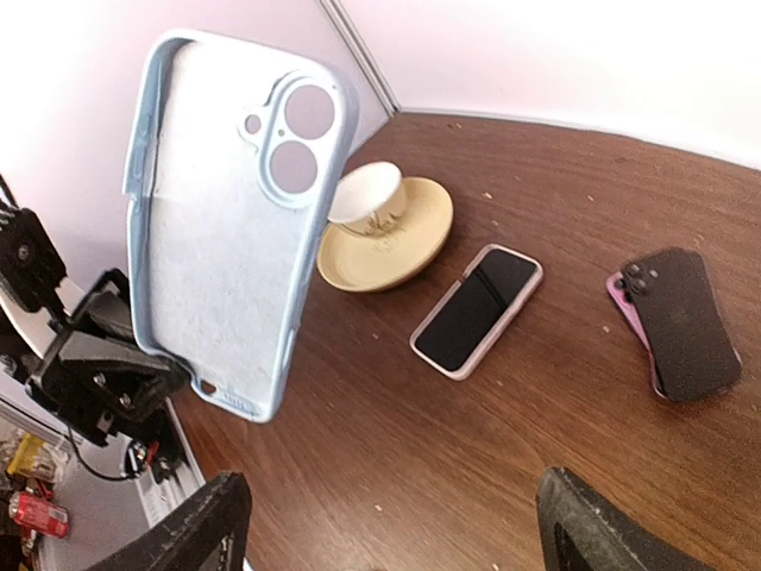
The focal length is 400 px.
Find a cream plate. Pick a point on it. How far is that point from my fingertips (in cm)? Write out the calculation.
Where the fingertips would meet: pixel (392, 499), depth ≈ 9.2 cm
Cream plate: pixel (352, 262), depth ≈ 55.6 cm
Forward = object depth - fingertip depth = 55.6 - 9.2 = 46.4 cm
Right of the fingertips ≈ -4.8 cm
Down from the fingertips ≈ -8.3 cm
Straight-line distance = √(forward² + right² + down²) = √(46.4² + (-4.8)² + (-8.3)²) = 47.4 cm
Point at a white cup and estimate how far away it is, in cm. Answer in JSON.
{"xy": [371, 189], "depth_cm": 57.9}
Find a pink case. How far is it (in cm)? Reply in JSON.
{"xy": [532, 284], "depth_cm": 39.2}
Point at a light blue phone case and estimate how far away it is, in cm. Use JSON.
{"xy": [222, 243], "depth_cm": 12.8}
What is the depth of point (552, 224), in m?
0.439
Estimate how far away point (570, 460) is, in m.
0.283
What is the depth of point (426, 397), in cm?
38.4
